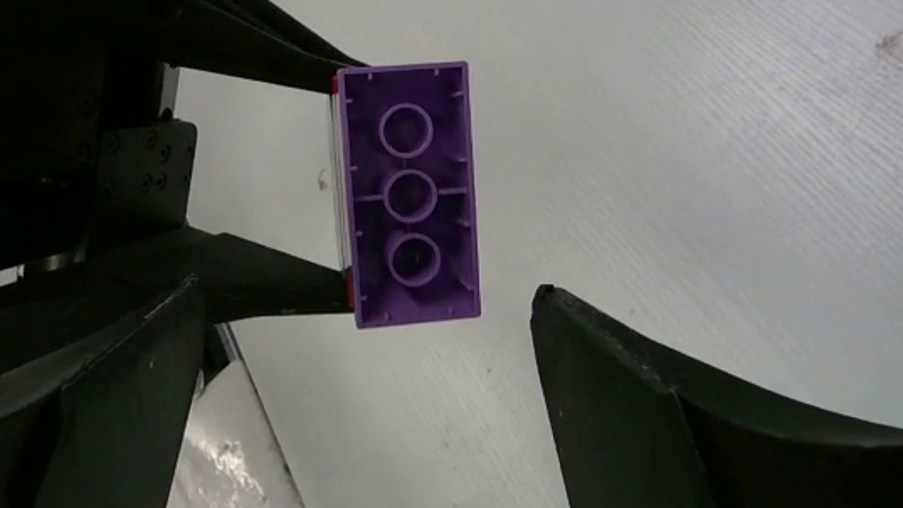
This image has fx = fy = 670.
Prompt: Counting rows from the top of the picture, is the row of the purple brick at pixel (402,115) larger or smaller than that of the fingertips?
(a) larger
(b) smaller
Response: b

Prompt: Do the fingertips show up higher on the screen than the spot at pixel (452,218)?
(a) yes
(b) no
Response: b

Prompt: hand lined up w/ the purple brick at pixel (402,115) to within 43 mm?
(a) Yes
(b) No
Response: a

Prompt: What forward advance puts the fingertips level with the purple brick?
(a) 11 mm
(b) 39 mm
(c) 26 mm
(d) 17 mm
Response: b

